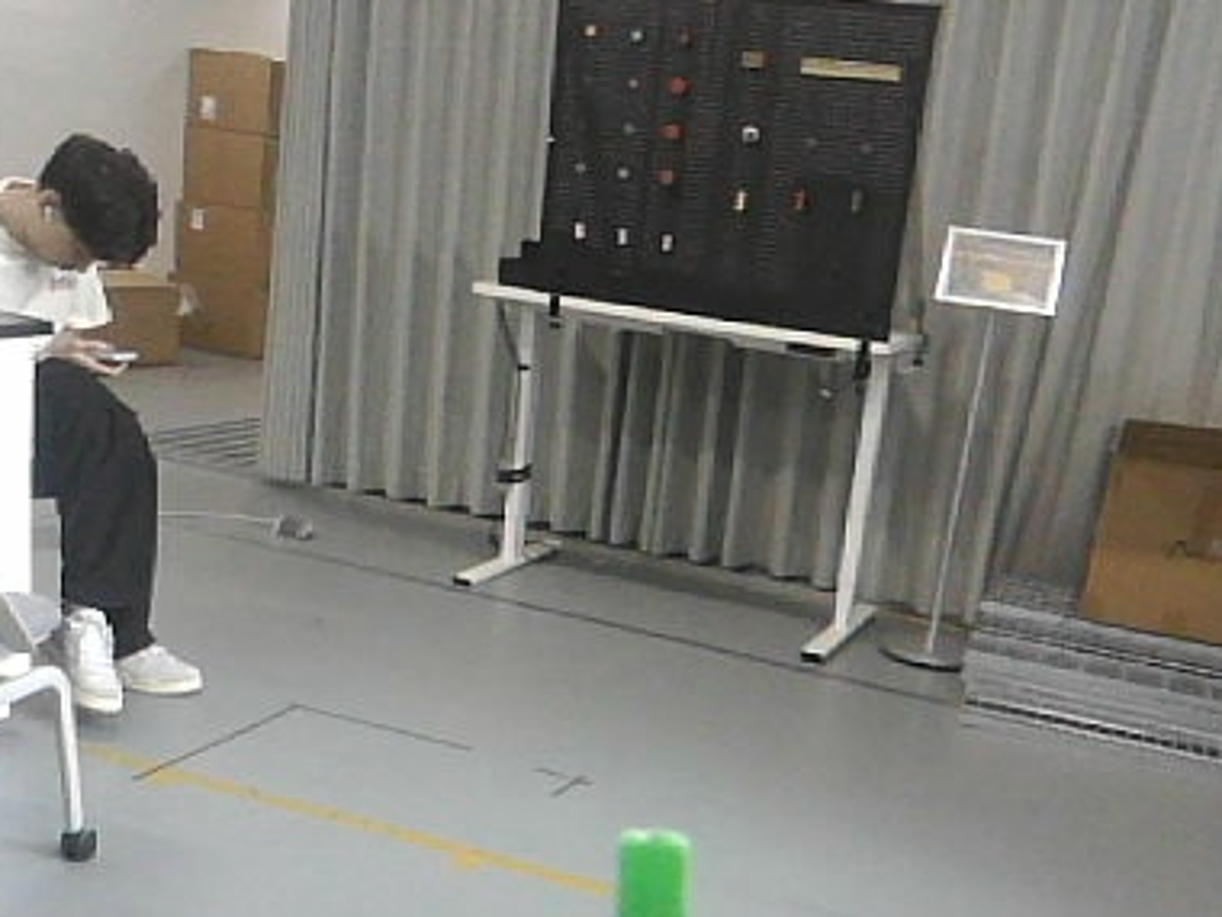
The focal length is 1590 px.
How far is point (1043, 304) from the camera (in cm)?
399.7
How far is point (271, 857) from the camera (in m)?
2.634
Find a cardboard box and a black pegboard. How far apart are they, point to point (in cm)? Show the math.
Cardboard box: at (1201, 545), depth ~ 397.7 cm
Black pegboard: at (728, 127), depth ~ 401.7 cm
Offset across the image ~ 158.2 cm
Depth offset = 401.7 - 397.7 = 4.0 cm
Straight-line distance = sqrt(offset across the image**2 + depth offset**2) = sqrt(158.2**2 + 4.0**2) = 158.3 cm
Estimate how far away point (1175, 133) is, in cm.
429.8
